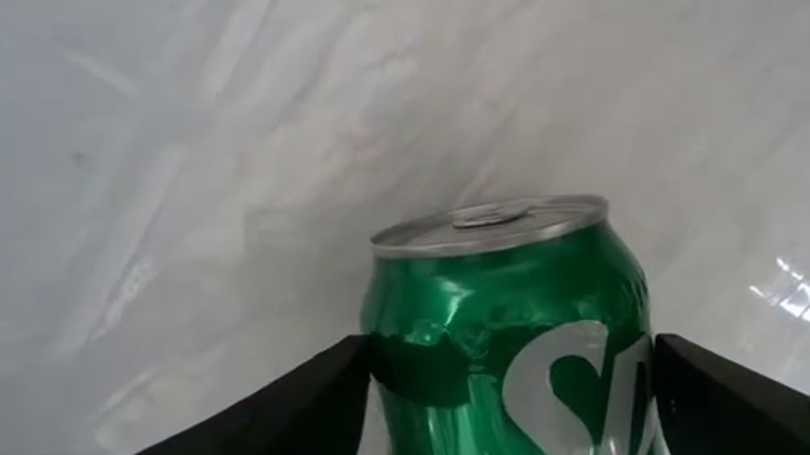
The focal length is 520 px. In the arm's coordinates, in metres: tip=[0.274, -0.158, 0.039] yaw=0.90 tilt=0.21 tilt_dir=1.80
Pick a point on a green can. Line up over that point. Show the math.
Green can: at (516, 372)
Going straight down, the gripper lands at: (502, 355)
Offset right in the picture ≈ -0.004 m
Offset up in the picture ≈ 0.006 m, after correcting for the viewing angle (in raw pixels, the point is below the landing spot)
Picture right, in the arm's axes = (cos(yaw), sin(yaw)) = (cos(0.90), sin(0.90)) = (0.622, 0.783)
Picture up, in the arm's axes = (-sin(yaw), cos(yaw)) = (-0.783, 0.622)
Move = offset right × picture right + offset up × picture up = -0.004 × (0.622, 0.783) + 0.006 × (-0.783, 0.622) = (-0.007, 0.001) m
Goal = tip + move = (0.274, -0.158) + (-0.007, 0.001) = (0.267, -0.157) m
Length of the move = √((-0.007)² + 0.001²) = 0.007 m
Lined up already (within 0.02 m)? 0.007 < 0.02, so yes
